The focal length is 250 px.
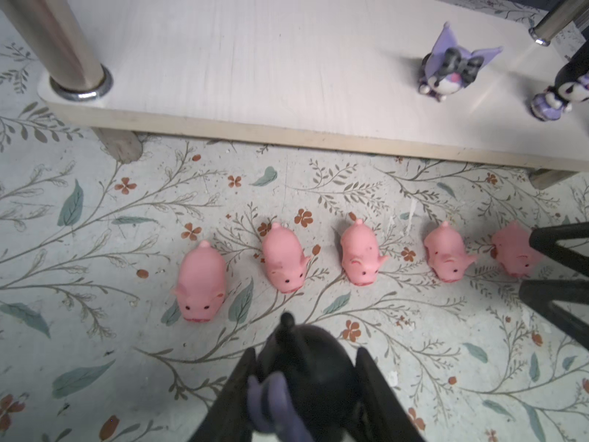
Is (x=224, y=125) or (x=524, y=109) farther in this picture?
(x=524, y=109)

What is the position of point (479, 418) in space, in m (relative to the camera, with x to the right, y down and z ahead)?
(0.147, 0.147, 0.191)

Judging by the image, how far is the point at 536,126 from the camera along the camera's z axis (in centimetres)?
23.4

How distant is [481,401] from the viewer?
19.6 centimetres

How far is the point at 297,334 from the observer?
78mm

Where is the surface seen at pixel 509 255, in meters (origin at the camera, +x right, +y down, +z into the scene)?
(0.212, 0.032, 0.235)

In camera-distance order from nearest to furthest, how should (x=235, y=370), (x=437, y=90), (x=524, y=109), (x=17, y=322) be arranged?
(x=235, y=370)
(x=17, y=322)
(x=437, y=90)
(x=524, y=109)

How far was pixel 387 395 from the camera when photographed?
0.221 ft

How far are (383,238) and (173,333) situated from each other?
185 mm

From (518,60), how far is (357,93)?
0.753ft

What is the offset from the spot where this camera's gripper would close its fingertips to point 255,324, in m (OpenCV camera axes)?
(-0.032, 0.020, 0.091)

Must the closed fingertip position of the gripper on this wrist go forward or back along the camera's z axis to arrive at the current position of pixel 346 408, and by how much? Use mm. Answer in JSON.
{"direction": "back", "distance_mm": 22}

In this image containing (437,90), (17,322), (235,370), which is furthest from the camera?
(437,90)

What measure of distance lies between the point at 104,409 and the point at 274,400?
15.0cm

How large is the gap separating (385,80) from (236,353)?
0.24 metres

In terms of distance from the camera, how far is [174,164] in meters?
0.22

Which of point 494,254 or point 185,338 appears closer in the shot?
point 185,338

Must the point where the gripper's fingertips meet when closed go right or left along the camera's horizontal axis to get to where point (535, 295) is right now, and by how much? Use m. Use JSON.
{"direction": "right", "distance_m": 0.145}

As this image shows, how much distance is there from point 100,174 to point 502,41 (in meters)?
0.43

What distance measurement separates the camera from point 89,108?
0.15 metres

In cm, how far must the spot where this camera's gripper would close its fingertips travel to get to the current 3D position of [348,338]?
11.3

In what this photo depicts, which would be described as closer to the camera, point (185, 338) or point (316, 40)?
point (185, 338)

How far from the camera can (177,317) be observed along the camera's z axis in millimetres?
177

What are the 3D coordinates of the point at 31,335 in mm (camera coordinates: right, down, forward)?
(-161, 66, 160)

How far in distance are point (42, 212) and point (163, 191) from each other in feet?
0.26

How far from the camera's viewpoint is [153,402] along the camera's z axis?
15.9 cm

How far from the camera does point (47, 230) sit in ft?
0.59
